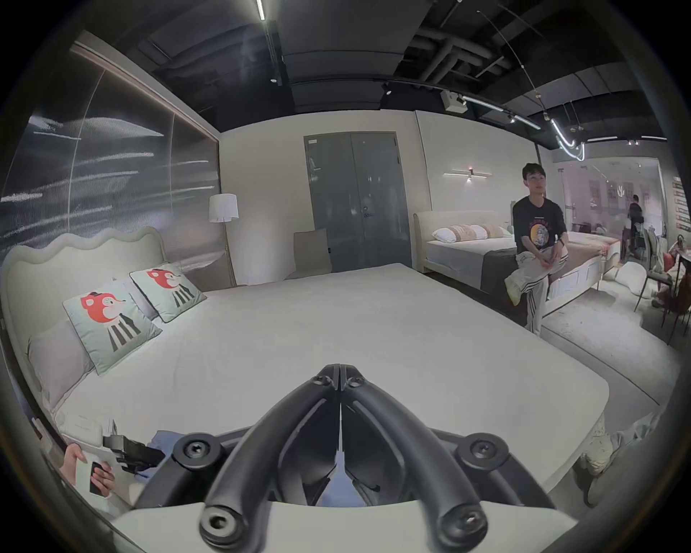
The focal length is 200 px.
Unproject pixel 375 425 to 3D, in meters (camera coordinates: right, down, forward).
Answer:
(0.011, 0.055, 0.063)

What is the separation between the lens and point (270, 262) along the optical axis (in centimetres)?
293.2

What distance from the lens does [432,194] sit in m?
2.95

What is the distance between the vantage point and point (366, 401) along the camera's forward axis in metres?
0.07

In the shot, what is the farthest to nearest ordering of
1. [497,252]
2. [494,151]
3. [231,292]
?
[494,151] > [497,252] > [231,292]

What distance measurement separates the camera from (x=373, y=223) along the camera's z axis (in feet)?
9.82

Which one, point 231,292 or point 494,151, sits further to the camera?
point 494,151

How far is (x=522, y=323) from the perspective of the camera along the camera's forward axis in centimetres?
111.8

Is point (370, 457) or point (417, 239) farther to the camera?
point (417, 239)

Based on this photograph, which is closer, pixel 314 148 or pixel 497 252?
pixel 497 252

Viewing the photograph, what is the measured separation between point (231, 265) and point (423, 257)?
9.633ft

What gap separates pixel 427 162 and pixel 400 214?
3.400 ft

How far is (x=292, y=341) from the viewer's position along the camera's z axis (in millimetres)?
595

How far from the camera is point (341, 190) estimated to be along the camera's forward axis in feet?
9.30

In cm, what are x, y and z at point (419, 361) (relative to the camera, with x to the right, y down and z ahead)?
(17.2, 19.5, 43.1)

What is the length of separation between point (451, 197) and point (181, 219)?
12.593ft

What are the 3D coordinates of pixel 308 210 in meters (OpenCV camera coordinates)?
(-0.536, -0.979, 2.846)

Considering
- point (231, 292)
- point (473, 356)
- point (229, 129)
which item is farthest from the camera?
point (229, 129)

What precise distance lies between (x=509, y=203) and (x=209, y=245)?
5.25 m

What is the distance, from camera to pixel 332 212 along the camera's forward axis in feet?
9.49

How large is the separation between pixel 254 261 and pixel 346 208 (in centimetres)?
158.2

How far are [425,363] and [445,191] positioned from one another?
10.996 feet

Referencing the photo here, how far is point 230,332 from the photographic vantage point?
0.69 meters
